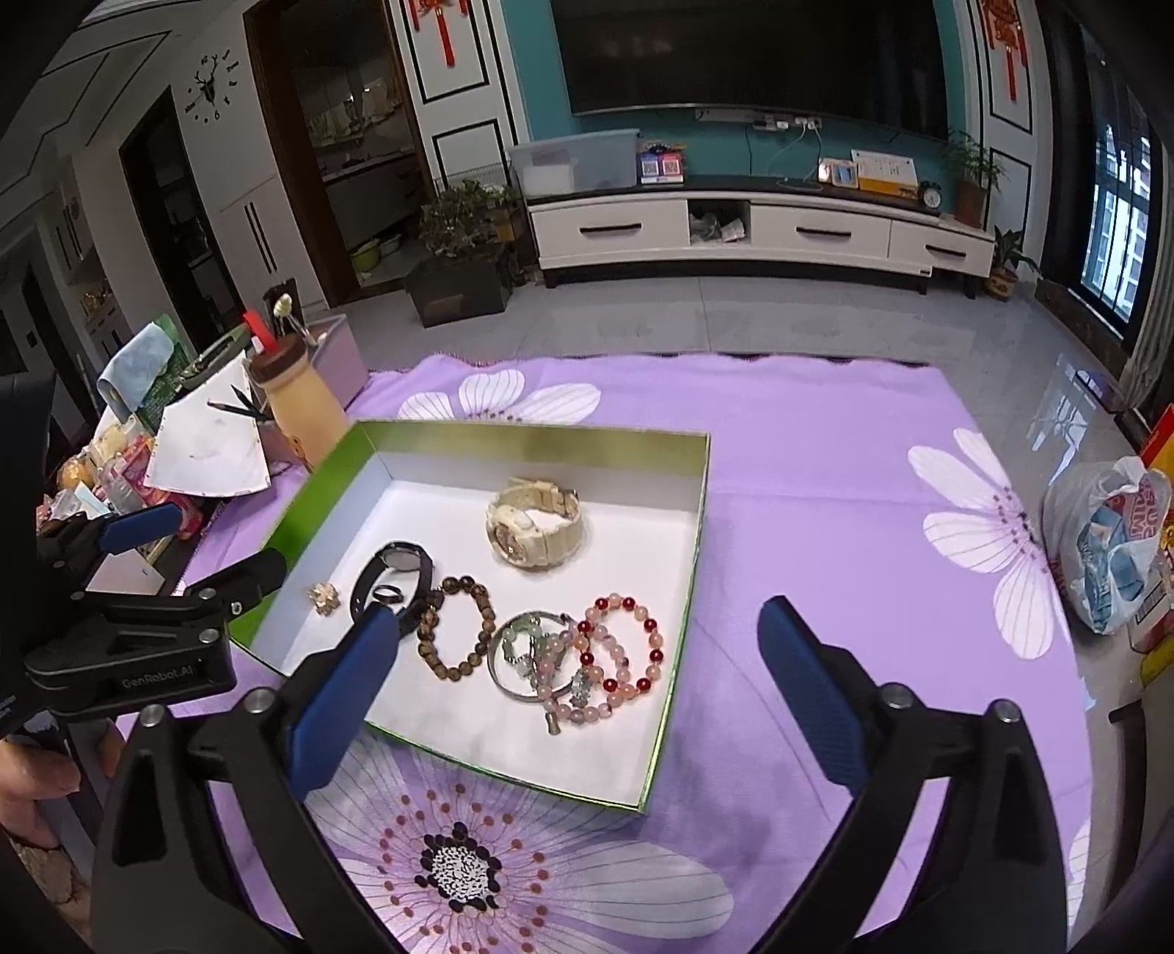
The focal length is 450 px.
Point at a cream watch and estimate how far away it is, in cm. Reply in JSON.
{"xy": [519, 541], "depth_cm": 27.5}
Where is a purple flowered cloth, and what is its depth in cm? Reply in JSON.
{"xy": [862, 498], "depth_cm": 29.3}
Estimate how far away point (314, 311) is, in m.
2.324
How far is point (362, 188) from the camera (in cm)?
245.4
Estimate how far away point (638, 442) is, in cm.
27.7
